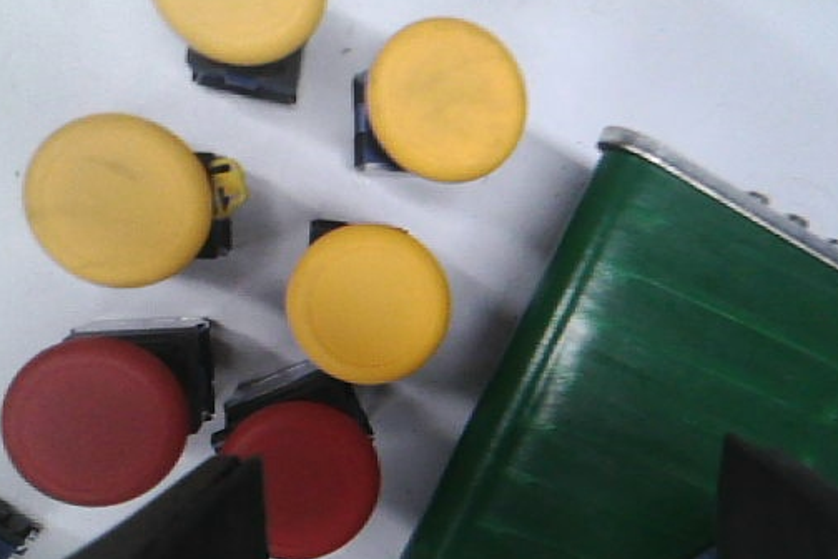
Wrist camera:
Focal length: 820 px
<question>With the red button @ [97, 408] as the goal, is the required motion of the yellow mushroom-capped button @ [366, 288] to the left or to the right in the image?</question>
<answer>Left</answer>
<question>To head to the yellow mushroom-capped button @ [366, 288], should the red button @ [97, 408] move down or up in the image?</question>
<answer>Up</answer>
